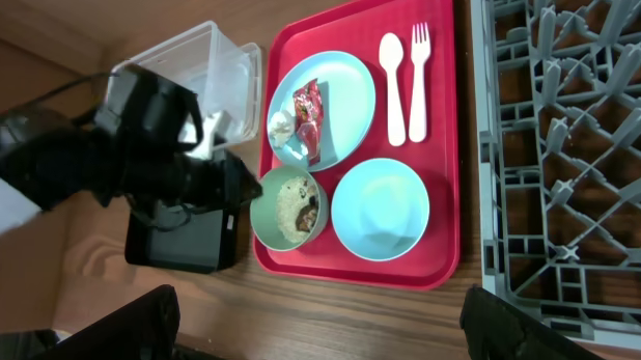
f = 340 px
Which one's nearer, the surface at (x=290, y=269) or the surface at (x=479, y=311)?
Closer: the surface at (x=479, y=311)

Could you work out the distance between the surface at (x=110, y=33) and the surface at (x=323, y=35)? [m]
roughly 0.703 m

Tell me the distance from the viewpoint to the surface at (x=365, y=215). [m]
Maybe 0.438 m.

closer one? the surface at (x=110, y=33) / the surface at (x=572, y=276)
The surface at (x=572, y=276) is nearer the lens.

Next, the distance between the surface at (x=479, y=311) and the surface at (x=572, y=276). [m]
Close to 0.308 m.

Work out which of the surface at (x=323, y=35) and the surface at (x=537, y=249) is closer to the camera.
The surface at (x=537, y=249), I think.

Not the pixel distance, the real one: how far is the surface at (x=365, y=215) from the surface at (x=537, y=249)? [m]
approx 0.191 m

